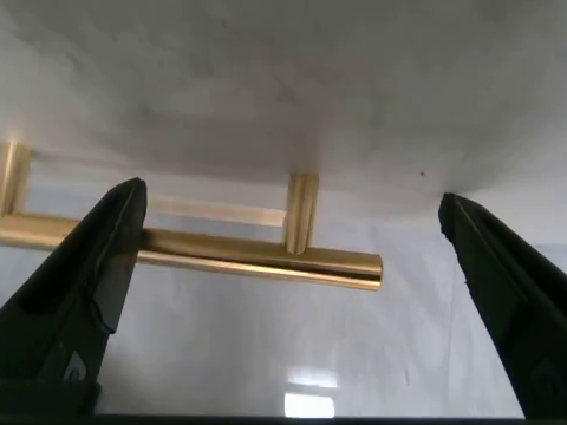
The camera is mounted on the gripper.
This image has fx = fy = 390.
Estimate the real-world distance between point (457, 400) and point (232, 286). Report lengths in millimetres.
334 mm
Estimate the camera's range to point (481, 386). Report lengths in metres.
0.518 m
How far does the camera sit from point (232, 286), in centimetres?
51.6 cm
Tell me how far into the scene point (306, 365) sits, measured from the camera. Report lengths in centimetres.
51.2 cm
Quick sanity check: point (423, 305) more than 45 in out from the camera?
nope
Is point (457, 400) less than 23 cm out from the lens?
nope
